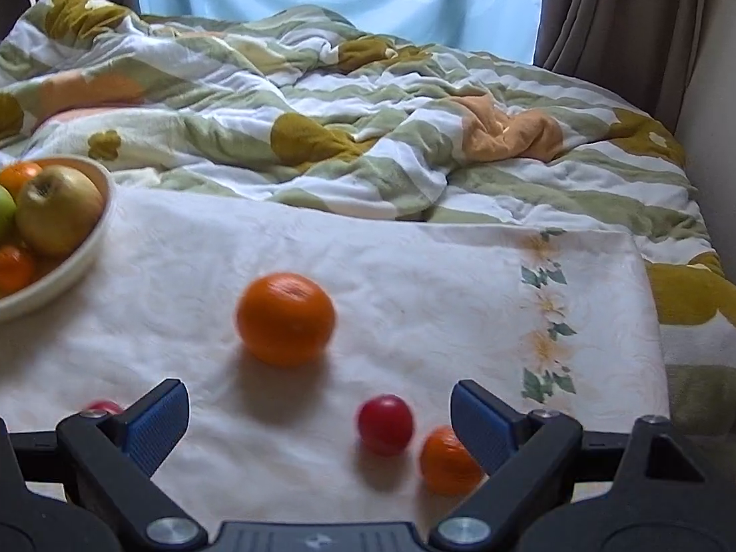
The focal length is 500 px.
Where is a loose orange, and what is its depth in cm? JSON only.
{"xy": [284, 317], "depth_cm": 27.0}
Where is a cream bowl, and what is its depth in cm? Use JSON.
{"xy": [91, 254], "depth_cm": 33.3}
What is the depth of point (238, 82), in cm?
90.9
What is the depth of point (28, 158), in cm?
77.5
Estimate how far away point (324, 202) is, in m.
0.59
